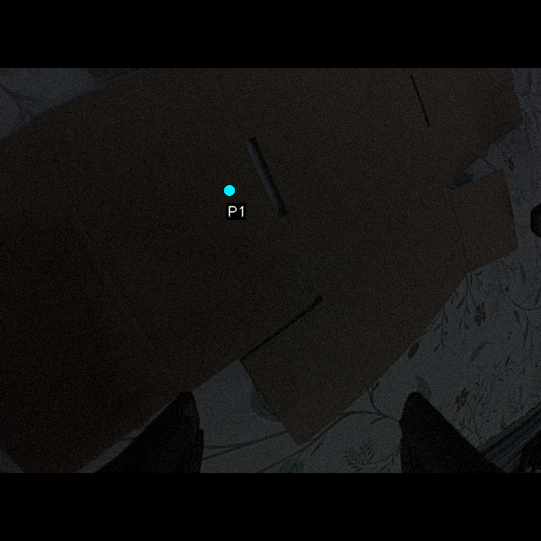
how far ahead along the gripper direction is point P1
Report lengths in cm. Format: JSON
{"answer_cm": 5.4}
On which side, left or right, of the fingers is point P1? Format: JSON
{"answer": "left"}
